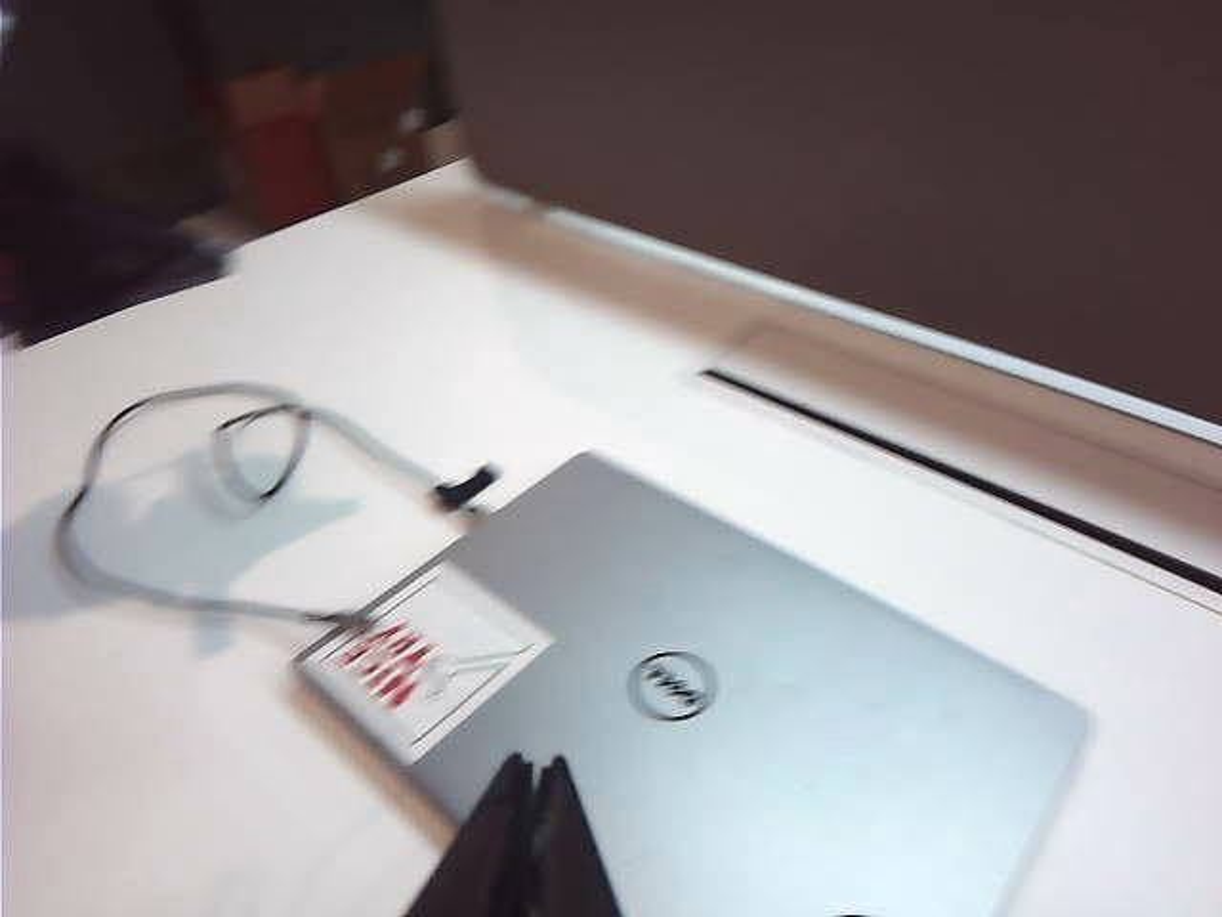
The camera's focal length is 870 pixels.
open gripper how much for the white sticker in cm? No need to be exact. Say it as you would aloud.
Nine centimetres.
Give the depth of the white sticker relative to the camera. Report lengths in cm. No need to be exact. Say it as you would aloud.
Forty-five centimetres.
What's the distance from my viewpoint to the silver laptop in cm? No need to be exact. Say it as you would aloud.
Forty centimetres.
